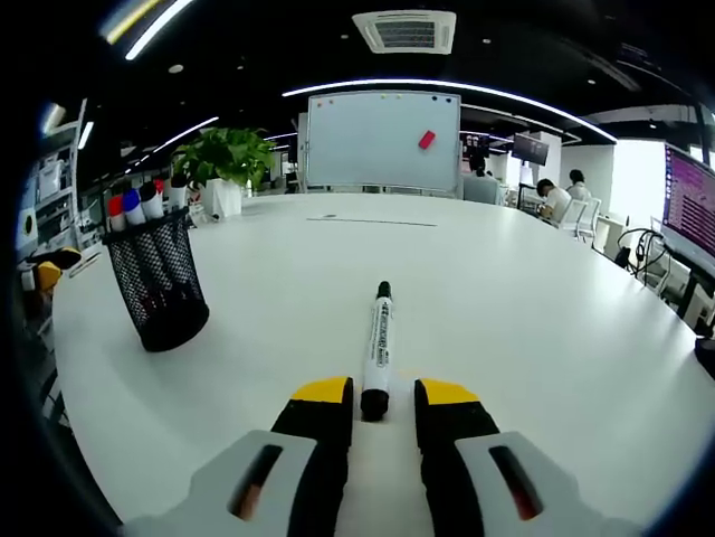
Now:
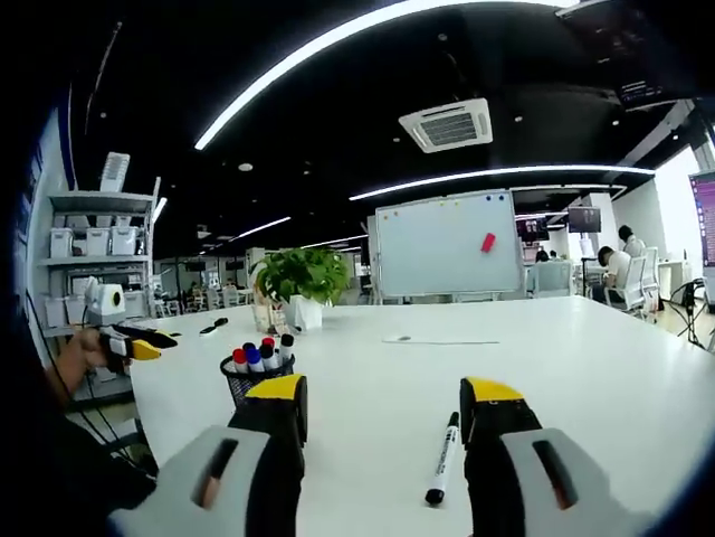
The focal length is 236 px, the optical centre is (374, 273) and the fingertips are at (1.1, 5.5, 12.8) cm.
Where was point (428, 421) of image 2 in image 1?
[354, 293]
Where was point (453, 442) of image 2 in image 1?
[391, 319]
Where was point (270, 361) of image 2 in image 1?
[152, 206]
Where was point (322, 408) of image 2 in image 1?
[234, 291]
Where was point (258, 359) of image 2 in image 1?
[136, 204]
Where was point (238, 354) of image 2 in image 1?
[117, 205]
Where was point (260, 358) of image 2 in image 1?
[139, 202]
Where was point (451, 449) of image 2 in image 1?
[394, 326]
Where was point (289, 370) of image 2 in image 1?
[182, 232]
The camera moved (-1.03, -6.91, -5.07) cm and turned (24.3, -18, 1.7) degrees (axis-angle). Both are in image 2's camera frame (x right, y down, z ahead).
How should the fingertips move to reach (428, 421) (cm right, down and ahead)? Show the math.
Match in image 1: (354, 293)
Lens distortion: too large to triangulate
Depth ≈ 24.0 cm
Right of the camera ≈ 6.5 cm
Down from the camera ≈ 18.0 cm
From the fingertips = (right, down, depth) - fingertips = (6.5, 18.0, 24.0) - (1.1, 5.5, 12.8) = (5.4, 12.5, 11.2) cm
Is that point where the fingertips would close? no
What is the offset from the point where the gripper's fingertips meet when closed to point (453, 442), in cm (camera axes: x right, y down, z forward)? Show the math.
Match in image 1: (391, 319)
Lens distortion: too large to triangulate
Depth ≈ 17.8 cm
Right of the camera ≈ 7.7 cm
Down from the camera ≈ 16.6 cm
From the fingertips = (right, down, depth) - fingertips = (7.7, 16.6, 17.8) - (1.1, 5.5, 12.8) = (6.6, 11.1, 5.0) cm
Is that point where the fingertips would close? no
